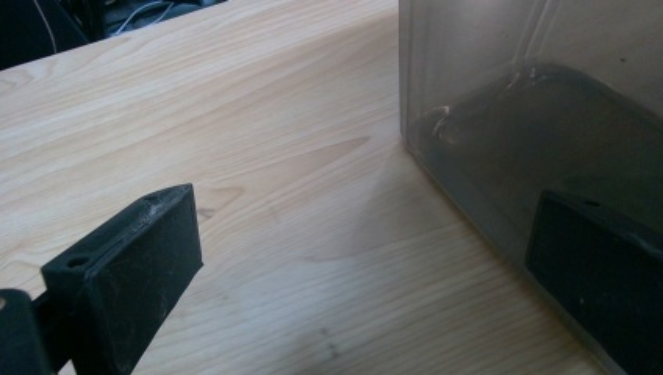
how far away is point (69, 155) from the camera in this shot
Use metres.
0.203 m
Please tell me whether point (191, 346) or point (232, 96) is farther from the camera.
point (232, 96)
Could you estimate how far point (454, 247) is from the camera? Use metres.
0.147 m
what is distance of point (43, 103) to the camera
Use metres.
0.234 m
